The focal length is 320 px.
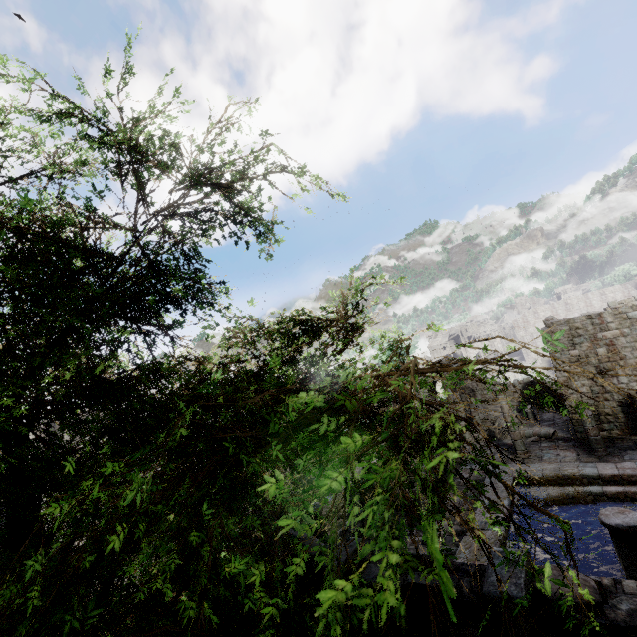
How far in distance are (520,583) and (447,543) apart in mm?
10779

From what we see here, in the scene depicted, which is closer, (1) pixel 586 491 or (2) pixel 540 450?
(1) pixel 586 491

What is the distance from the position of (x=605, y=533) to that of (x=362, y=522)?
29.3ft

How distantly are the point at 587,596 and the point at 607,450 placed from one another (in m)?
19.7

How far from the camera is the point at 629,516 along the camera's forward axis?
5352mm

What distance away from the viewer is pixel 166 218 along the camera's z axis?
2.88 m

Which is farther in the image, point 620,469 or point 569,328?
point 569,328

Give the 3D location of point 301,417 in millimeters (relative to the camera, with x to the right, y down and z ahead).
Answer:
(-131, 744, 2393)

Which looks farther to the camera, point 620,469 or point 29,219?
point 620,469

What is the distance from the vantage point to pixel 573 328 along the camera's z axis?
18703 millimetres

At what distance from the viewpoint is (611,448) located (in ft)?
54.0

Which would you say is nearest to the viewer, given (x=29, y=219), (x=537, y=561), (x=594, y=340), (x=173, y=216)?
(x=29, y=219)

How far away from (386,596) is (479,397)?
34.2 metres

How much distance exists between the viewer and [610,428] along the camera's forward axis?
1798cm

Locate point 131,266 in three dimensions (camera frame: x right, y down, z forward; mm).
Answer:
(-2126, -595, 3629)

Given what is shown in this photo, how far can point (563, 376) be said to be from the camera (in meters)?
18.8

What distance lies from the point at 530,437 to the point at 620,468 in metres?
7.15

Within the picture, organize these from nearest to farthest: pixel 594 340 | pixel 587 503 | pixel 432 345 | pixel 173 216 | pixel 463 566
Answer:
pixel 173 216 < pixel 463 566 < pixel 587 503 < pixel 594 340 < pixel 432 345

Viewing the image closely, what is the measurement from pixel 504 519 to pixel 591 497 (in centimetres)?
1634

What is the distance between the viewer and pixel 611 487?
13.5 metres

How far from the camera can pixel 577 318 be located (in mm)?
18594

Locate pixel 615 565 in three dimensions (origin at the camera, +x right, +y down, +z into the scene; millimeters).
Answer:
(9007, 7499, 9656)

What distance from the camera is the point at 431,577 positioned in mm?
1120
